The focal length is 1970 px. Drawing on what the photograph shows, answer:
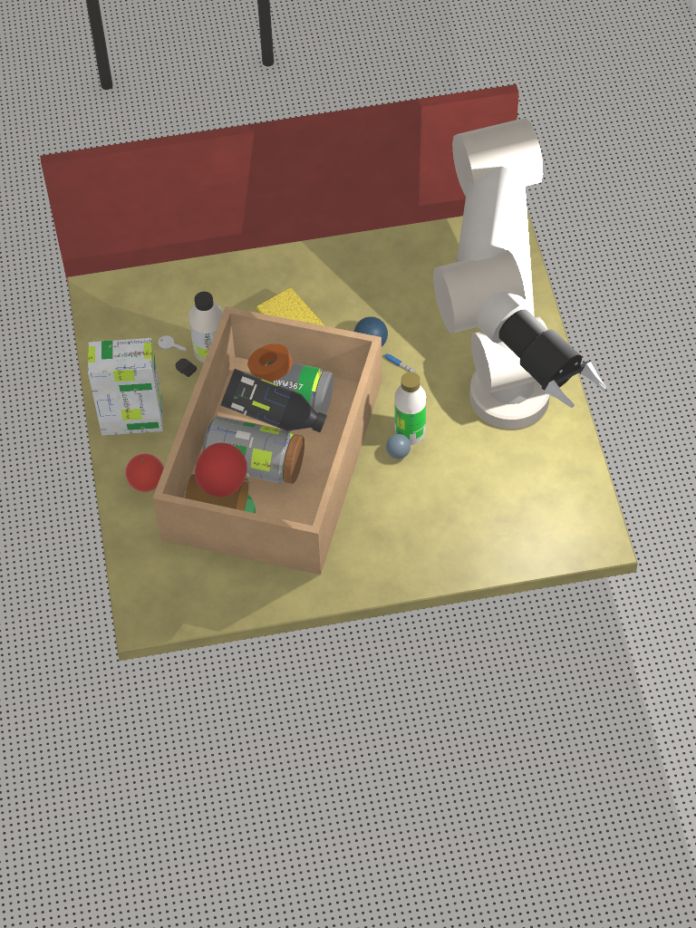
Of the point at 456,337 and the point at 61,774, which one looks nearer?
the point at 456,337

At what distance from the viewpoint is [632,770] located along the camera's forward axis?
3596 mm

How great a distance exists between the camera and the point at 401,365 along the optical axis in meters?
3.25

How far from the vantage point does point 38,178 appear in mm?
4433

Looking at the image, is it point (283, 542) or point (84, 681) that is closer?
point (283, 542)

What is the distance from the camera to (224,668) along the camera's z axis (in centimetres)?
373.1

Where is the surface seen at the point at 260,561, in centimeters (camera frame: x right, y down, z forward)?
(-13.5, 15.1, 305.6)

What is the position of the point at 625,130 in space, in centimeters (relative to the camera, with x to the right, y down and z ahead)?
(63.0, -75.8, 447.6)

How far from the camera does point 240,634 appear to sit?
3.00 metres

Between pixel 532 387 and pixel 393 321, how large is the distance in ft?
0.95

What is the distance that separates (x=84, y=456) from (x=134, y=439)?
841 millimetres

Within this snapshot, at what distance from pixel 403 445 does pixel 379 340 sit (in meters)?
0.17

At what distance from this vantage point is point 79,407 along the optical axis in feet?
13.38

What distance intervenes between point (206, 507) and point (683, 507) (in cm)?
128.5

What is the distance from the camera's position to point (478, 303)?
279.1 centimetres

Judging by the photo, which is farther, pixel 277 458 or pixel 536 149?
pixel 277 458

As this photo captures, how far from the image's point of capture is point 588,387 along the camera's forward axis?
4.08 meters
